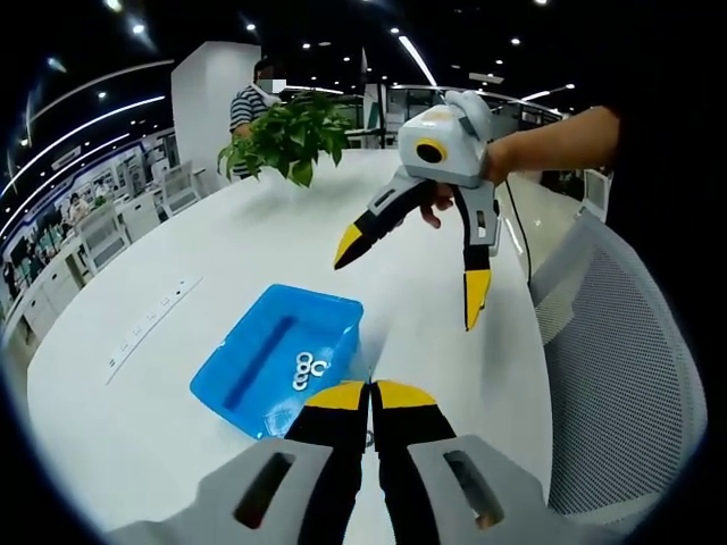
- What's the depth of the spot at pixel (550,181) in this frame (cm)? Format: JSON
- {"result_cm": 370.7}
- Please tell me the depth of the spot at pixel (518,202) as seen from the camera. Use cm. Format: JSON
- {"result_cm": 301.2}
- How far is the spot at pixel (471,223) from where the picture was taken (cm)? Format: JSON
- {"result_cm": 19.1}
- Out of the spot at pixel (340,191) and the spot at pixel (241,350), which one is the farther away? Format: JSON
- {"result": "spot at pixel (340,191)"}
- Can you tell how far the spot at pixel (510,116) is from the camera (cm)? Format: JSON
- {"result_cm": 401.2}
- Length of the straight line joining the spot at pixel (499,395) and the spot at pixel (241,350) (cm)? Format: JSON
- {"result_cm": 28.2}
- Let me know the depth of the spot at pixel (499,395). Use cm. Format: JSON
- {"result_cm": 20.2}
- Not the pixel distance, the real one: how far is the spot at pixel (471,223) from the spot at pixel (340,191) (cm)? Format: JSON
- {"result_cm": 62.9}
